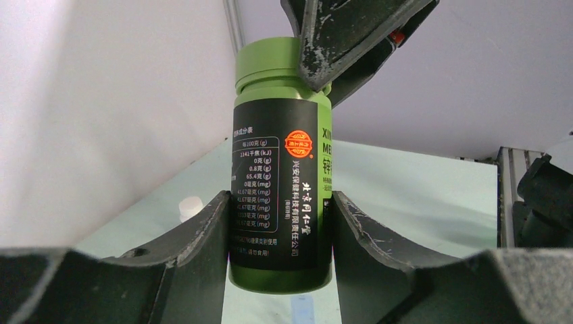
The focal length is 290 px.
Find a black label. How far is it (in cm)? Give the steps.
Location: (277, 204)
Opposite edges: (275, 269), (281, 98)
Apparent span = √((281 - 275)² + (269 - 98)²) = 171 px
Physical span ≈ 7.2 cm
Depth = focal length · physical span / apparent span = 290 · 7.2 / 171 = 12.2 cm
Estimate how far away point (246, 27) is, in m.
0.871
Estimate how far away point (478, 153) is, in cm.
72.5
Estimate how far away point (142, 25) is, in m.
0.640
